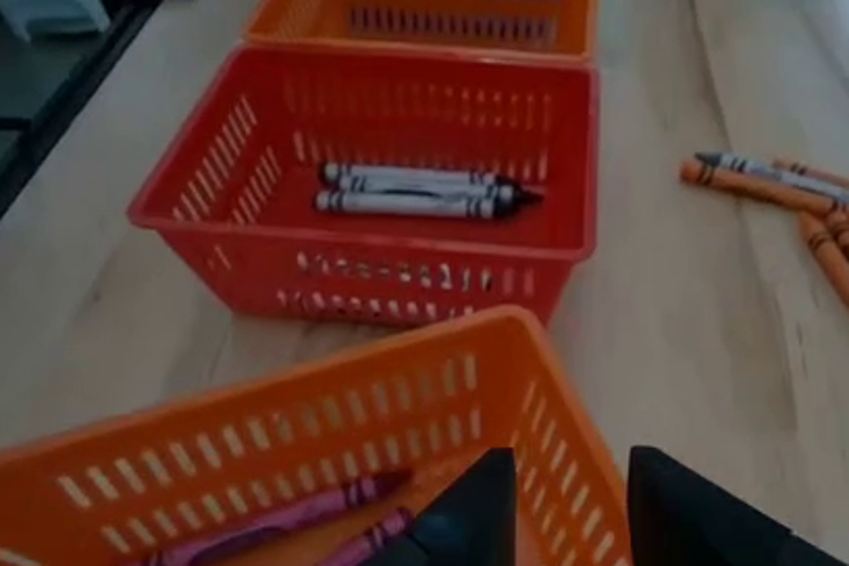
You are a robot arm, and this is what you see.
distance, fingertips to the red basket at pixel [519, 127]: 8.8 inches
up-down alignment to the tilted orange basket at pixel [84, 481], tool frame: down: 1.5 inches
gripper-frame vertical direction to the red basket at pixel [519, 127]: up
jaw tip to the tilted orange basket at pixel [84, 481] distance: 5.6 inches
